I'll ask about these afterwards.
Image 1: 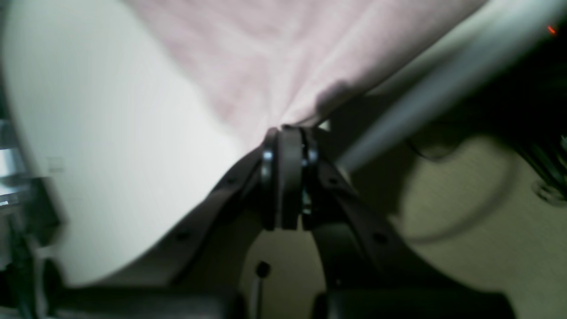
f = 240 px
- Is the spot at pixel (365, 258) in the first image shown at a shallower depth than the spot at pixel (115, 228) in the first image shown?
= Yes.
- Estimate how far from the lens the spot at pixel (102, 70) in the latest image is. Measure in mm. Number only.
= 248
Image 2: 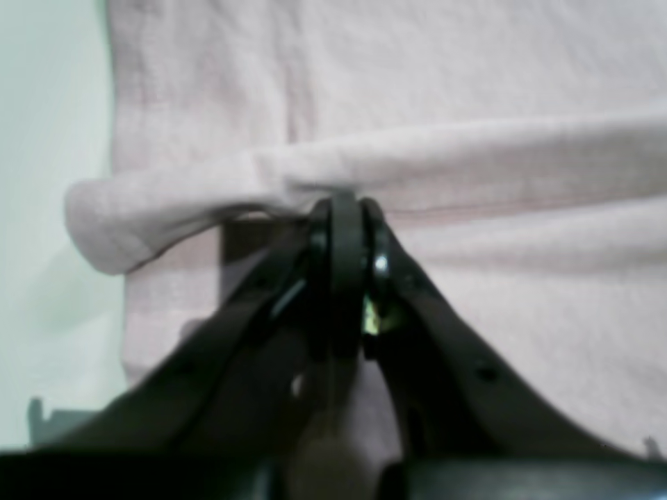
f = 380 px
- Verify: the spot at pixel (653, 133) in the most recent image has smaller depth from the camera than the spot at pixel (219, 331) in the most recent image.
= No.
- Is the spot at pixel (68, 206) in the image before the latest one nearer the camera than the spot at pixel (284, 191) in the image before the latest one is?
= No.
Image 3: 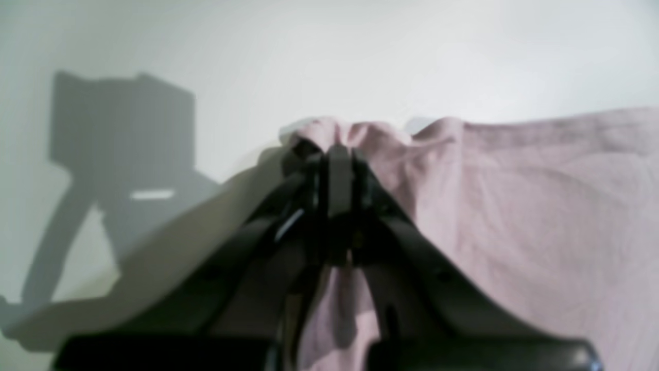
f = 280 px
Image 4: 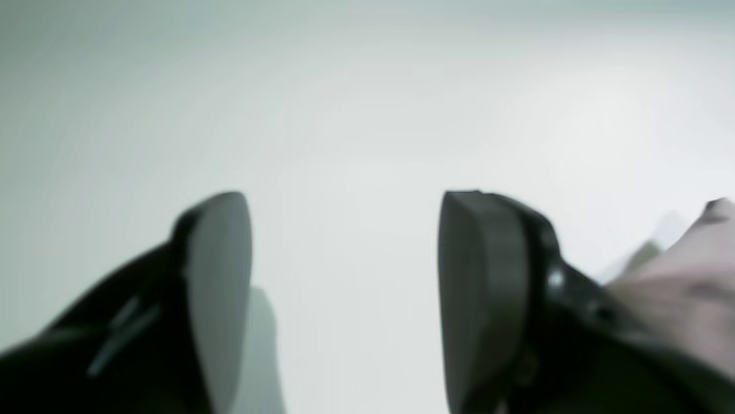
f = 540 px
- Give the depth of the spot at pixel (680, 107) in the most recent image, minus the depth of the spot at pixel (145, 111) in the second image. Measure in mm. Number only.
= 205
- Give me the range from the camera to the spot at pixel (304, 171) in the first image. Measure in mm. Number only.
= 98
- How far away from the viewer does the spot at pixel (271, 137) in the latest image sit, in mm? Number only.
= 306
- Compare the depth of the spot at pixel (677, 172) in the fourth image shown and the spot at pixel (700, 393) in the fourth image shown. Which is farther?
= spot at pixel (677, 172) in the fourth image shown
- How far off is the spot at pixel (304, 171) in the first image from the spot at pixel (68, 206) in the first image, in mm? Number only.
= 390
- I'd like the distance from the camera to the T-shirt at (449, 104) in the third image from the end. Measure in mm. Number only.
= 143
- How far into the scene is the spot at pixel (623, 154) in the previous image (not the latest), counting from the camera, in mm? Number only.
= 181
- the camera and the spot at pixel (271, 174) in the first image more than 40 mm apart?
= Yes.
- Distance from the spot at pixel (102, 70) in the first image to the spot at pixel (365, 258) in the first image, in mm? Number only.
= 308
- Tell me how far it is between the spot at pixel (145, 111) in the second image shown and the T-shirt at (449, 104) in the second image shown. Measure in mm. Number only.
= 117
